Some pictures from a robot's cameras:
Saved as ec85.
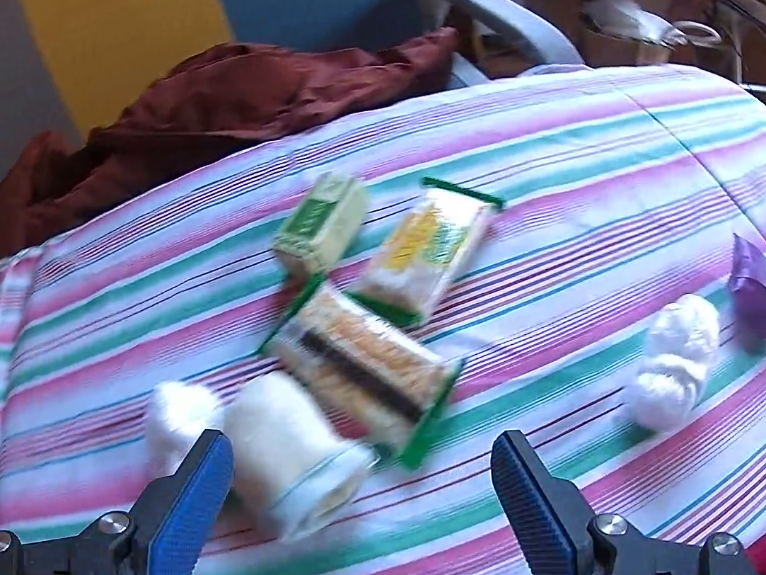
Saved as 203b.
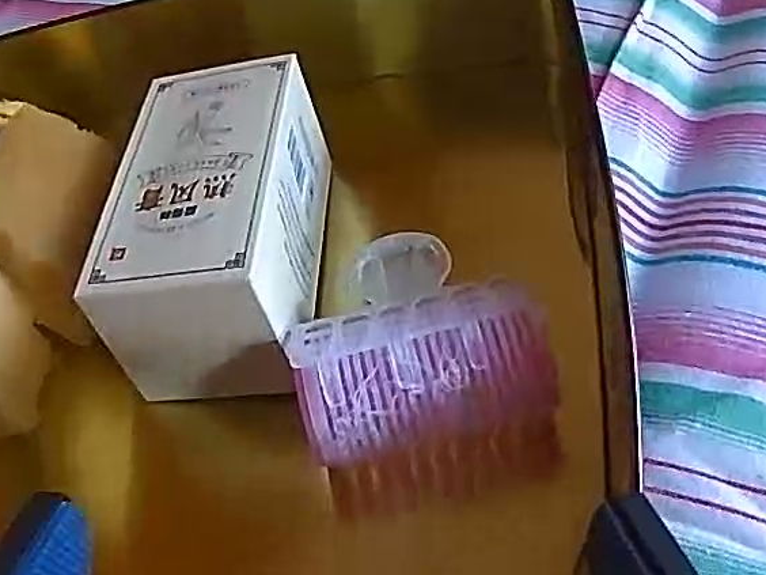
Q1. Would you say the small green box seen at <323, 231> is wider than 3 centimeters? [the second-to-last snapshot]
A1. yes

